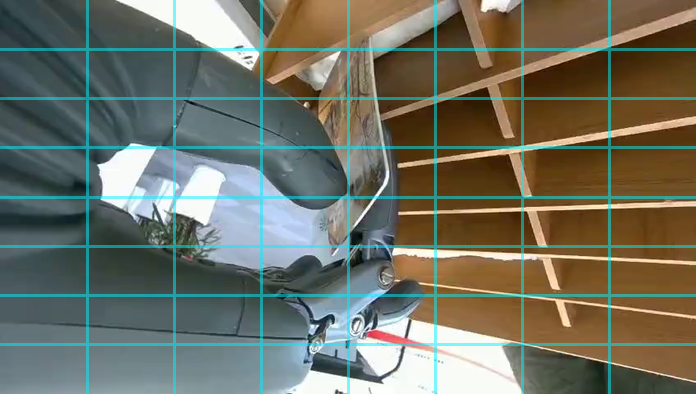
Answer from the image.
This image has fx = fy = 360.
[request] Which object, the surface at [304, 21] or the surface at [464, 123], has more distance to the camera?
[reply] The surface at [304, 21].
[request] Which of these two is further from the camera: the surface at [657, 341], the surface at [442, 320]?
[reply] The surface at [442, 320].
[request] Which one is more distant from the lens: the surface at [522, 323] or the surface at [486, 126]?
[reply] The surface at [522, 323].
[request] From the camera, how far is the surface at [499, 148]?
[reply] Around 0.12 m.
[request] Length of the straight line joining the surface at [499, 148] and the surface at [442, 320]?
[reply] Around 0.12 m.
